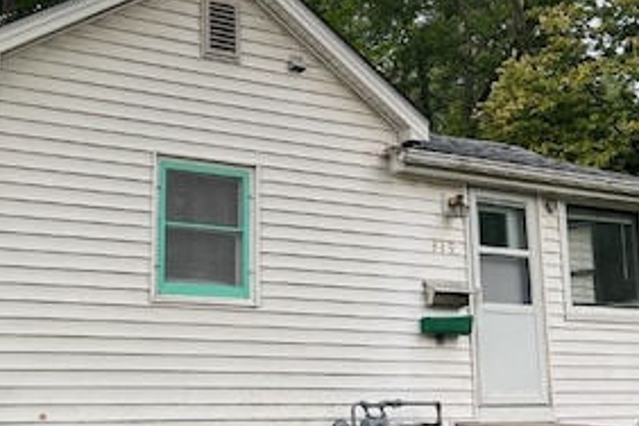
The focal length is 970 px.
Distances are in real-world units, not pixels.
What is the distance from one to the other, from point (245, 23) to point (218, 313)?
102 inches

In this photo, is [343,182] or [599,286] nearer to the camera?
[343,182]

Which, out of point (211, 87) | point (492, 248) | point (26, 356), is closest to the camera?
point (26, 356)

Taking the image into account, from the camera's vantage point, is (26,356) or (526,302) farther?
(526,302)

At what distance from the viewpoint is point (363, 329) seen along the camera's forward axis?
8816 mm

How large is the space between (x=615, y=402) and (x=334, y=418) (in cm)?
372

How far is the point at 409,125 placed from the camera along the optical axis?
30.6 feet

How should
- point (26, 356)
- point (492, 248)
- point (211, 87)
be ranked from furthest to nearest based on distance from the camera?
point (492, 248)
point (211, 87)
point (26, 356)

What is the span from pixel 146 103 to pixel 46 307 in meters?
1.87

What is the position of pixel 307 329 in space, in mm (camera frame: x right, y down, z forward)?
(-124, 987, 8409)

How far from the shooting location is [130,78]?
303 inches

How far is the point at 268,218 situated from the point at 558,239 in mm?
3662

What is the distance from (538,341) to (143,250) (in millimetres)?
4502

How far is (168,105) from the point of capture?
25.9ft

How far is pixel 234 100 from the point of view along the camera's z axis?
8302 mm

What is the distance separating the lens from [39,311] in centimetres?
695

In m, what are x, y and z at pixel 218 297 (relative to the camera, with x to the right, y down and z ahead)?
(-0.83, 0.69, 7.90)

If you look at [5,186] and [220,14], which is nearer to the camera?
[5,186]

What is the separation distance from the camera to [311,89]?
8.85 m

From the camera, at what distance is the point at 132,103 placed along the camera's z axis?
25.2 ft

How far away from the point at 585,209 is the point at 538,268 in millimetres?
1103

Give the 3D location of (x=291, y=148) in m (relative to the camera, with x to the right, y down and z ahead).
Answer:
(-0.26, -0.57, 8.60)

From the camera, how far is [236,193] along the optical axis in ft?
27.0
